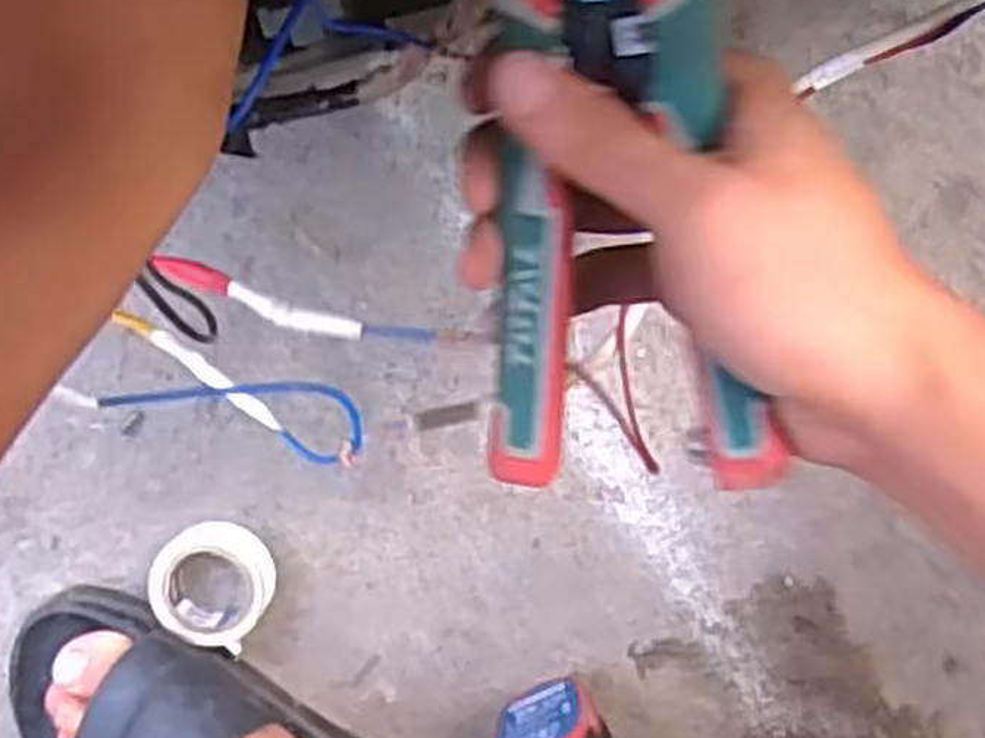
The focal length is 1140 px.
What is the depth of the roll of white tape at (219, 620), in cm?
56.2
